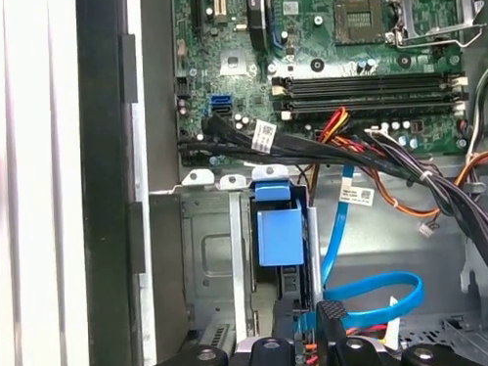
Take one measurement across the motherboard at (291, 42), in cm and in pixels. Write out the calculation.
True size ≈ 24.0 cm
Edge pixels: (176, 42), (460, 42)
Apparent size = 460 - 176 = 284 px
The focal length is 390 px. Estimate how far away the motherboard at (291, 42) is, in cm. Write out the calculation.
Depth = focal length * true size / apparent size = 390 * 24.0 / 284 = 33.0 cm
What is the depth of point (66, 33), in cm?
34.6
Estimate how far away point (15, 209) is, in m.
0.340
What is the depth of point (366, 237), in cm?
34.0
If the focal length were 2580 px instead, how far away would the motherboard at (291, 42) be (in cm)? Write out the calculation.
Depth = focal length * true size / apparent size = 2580 * 24.0 / 284 = 218.0 cm
